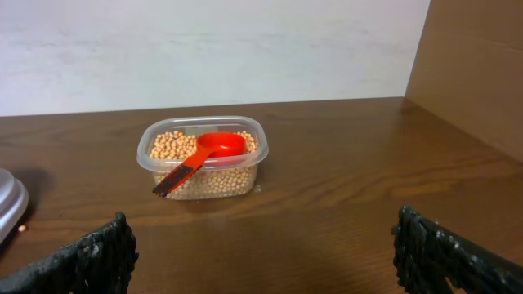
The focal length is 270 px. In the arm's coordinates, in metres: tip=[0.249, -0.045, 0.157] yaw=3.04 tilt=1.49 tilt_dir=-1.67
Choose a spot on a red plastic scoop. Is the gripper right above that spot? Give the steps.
Red plastic scoop: at (221, 144)
Where the gripper would land: below the image
Gap right in the image ~ -0.053 m
Gap up in the image ~ 0.250 m
Image right, in the arm's axes = (cos(yaw), sin(yaw)) = (cos(3.04), sin(3.04)) = (-0.995, 0.101)
Image up, in the arm's axes = (-sin(yaw), cos(yaw)) = (-0.101, -0.995)
Move = gap right * image right + gap up * image up = -0.053 * (-0.995, 0.101) + 0.250 * (-0.101, -0.995) = (0.027, -0.254) m
Target = tip + move = (0.249, -0.045) + (0.027, -0.254) = (0.276, -0.299) m
Distance to move = sqrt(0.027**2 + (-0.254)**2) = 0.255 m
Lined up (within 0.02 m)? 0.255 >= 0.02, so no
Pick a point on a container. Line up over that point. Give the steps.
Container: at (224, 179)
Where the gripper would land: below the image
Gap right in the image ~ -0.042 m
Gap up in the image ~ 0.197 m
Image right, in the arm's axes = (cos(yaw), sin(yaw)) = (cos(3.04), sin(3.04)) = (-0.995, 0.101)
Image up, in the arm's axes = (-sin(yaw), cos(yaw)) = (-0.101, -0.995)
Move = gap right * image right + gap up * image up = -0.042 * (-0.995, 0.101) + 0.197 * (-0.101, -0.995) = (0.022, -0.200) m
Target = tip + move = (0.249, -0.045) + (0.022, -0.200) = (0.271, -0.245) m
Distance to move = sqrt(0.022**2 + (-0.200)**2) = 0.201 m
Lined up already (within 0.02 m)? 0.201 >= 0.02, so no
